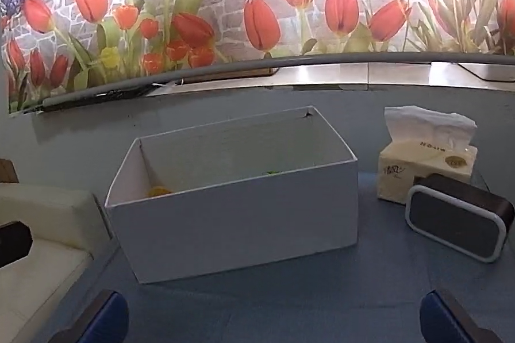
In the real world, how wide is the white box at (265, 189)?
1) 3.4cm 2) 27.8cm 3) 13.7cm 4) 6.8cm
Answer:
2) 27.8cm
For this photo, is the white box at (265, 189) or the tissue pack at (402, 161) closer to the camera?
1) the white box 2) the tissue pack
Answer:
1) the white box
